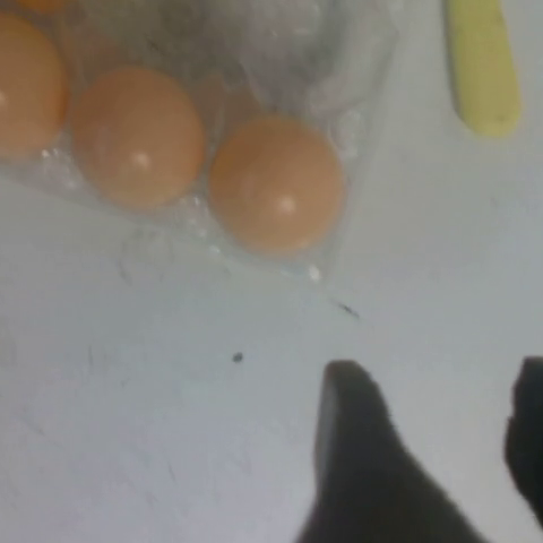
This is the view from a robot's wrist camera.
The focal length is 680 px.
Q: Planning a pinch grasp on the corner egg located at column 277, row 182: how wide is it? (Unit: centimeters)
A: About 4.6 cm across.
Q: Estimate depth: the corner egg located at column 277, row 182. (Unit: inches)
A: 8.2 in or so.
